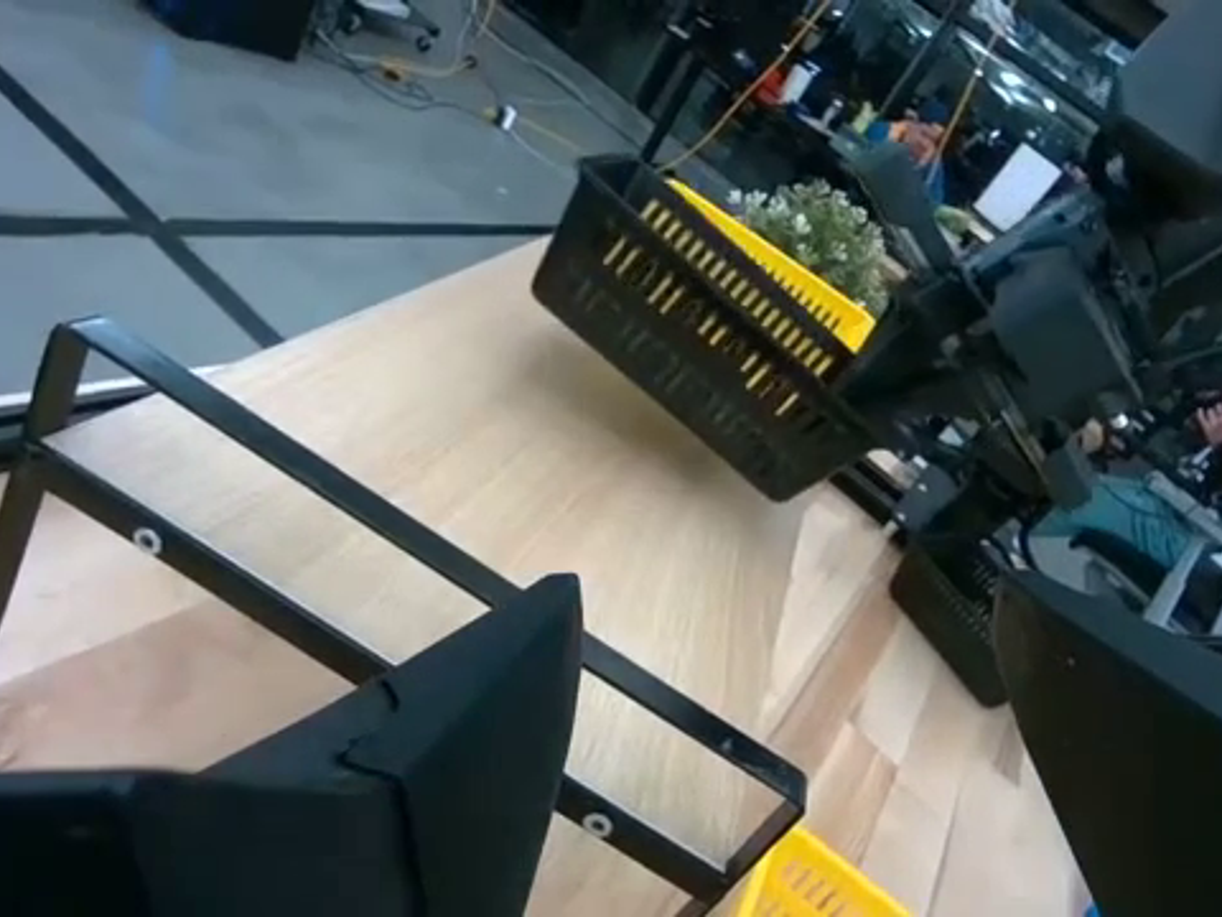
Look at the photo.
Can you tell how far the black basket is from the camera? Measure in cm. Digits only.
33.1

What is the longest measurement of the black basket? Measure in cm. Digits only.
15.2

